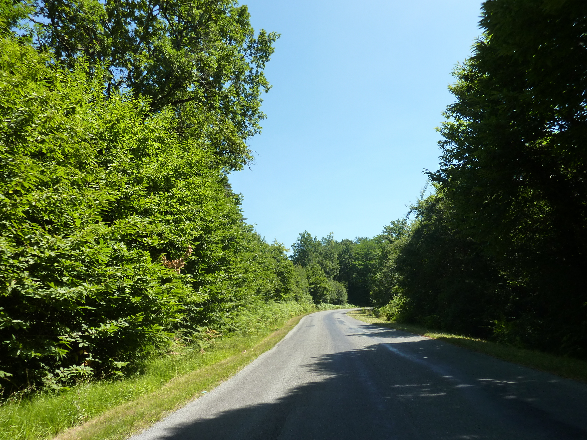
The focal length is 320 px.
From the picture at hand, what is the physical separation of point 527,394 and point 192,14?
64.1 feet

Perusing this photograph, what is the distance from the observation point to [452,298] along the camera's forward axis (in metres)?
19.8

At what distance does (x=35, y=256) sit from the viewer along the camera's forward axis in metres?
5.26

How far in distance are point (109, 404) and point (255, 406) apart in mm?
2778

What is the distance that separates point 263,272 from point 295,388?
88.4ft

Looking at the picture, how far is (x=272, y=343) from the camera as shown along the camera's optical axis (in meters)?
15.3

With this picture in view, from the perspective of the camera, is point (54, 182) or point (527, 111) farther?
point (527, 111)

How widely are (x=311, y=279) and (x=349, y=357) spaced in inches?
2666

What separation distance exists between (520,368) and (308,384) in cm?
510

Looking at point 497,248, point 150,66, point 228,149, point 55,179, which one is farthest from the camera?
point 228,149

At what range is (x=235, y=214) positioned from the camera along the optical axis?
22.7m

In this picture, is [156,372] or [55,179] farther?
[156,372]

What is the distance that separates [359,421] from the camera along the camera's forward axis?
4.66 meters

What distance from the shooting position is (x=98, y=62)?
33.1ft

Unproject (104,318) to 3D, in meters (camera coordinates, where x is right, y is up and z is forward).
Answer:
(-4.28, -2.24, 7.21)

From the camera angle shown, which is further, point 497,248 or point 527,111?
point 497,248

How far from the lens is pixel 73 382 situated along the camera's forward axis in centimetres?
682

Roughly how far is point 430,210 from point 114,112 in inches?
818

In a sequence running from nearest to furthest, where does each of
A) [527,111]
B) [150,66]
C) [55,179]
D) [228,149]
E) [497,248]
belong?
1. [55,179]
2. [527,111]
3. [497,248]
4. [150,66]
5. [228,149]

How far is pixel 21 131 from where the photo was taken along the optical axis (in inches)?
205

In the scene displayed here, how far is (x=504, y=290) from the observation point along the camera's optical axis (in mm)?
16812

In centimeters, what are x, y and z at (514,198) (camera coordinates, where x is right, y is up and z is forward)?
(675, 66, 972)

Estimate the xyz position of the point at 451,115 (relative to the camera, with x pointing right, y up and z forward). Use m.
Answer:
(6.56, 4.35, 13.17)
